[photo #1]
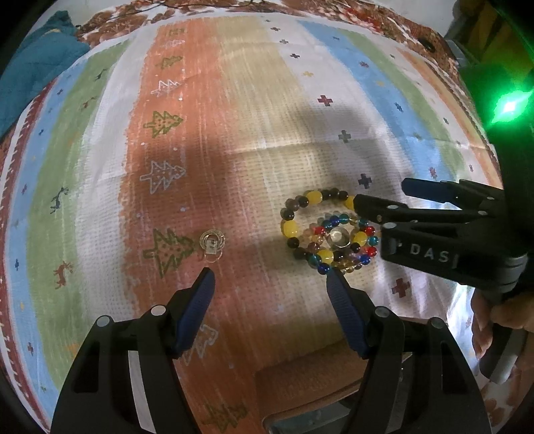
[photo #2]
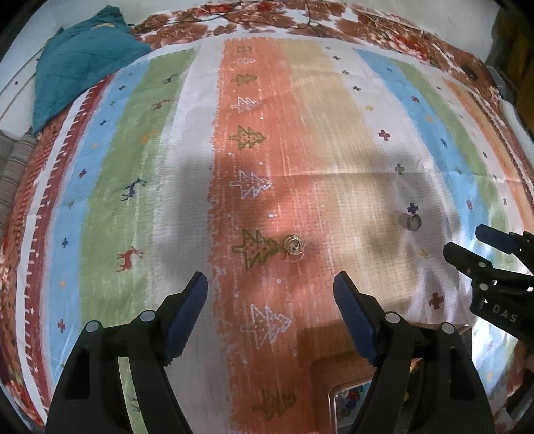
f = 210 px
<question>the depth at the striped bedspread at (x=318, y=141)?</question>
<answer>24.0 centimetres.</answer>
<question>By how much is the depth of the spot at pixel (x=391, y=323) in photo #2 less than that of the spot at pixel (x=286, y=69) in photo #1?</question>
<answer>15.9 centimetres.</answer>
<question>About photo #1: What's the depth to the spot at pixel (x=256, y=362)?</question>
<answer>12.9 centimetres.</answer>
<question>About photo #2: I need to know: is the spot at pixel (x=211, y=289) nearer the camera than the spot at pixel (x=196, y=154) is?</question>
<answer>Yes.</answer>
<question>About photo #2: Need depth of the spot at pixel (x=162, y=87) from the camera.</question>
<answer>29.0 centimetres.</answer>
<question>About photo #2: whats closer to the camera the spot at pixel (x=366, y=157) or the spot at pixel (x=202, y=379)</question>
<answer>The spot at pixel (x=202, y=379).</answer>
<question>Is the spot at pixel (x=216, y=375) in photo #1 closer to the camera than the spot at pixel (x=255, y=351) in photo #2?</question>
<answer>Yes.</answer>
